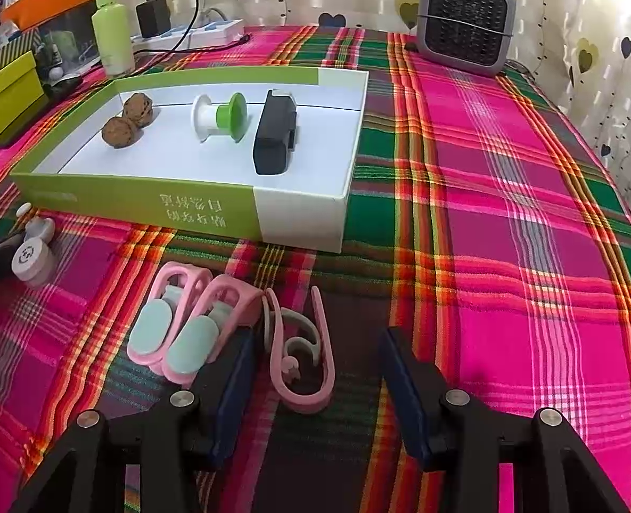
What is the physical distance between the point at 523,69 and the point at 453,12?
19.0 cm

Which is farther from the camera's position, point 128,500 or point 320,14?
point 320,14

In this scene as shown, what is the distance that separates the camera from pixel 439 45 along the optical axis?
0.309 m

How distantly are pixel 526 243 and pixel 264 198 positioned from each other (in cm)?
14.1

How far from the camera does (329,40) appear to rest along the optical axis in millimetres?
383

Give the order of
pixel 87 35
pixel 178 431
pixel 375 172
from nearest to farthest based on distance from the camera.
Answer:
1. pixel 178 431
2. pixel 375 172
3. pixel 87 35

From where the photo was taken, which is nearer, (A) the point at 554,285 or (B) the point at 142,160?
(A) the point at 554,285

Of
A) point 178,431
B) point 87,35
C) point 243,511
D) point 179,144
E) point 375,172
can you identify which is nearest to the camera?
point 178,431

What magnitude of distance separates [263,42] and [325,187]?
0.339 m

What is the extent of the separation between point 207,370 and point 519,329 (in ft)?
0.421

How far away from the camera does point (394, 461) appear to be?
0.096 m

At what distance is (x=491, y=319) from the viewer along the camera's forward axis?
0.129m

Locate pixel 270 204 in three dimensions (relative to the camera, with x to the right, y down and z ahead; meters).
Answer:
(-0.018, -0.022, 0.134)

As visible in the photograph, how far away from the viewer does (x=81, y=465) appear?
4.7 cm

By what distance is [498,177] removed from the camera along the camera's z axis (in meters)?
0.192

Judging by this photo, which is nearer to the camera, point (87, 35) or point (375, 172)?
point (375, 172)

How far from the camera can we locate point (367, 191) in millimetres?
179

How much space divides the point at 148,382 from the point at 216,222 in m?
0.079

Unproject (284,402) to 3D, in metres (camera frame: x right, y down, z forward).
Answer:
(-0.011, 0.049, 0.102)

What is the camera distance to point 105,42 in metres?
0.298

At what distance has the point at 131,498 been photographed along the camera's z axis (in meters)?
0.083

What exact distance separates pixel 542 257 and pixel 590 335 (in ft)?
0.170

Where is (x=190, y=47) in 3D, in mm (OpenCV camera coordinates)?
(-184, -309, 388)
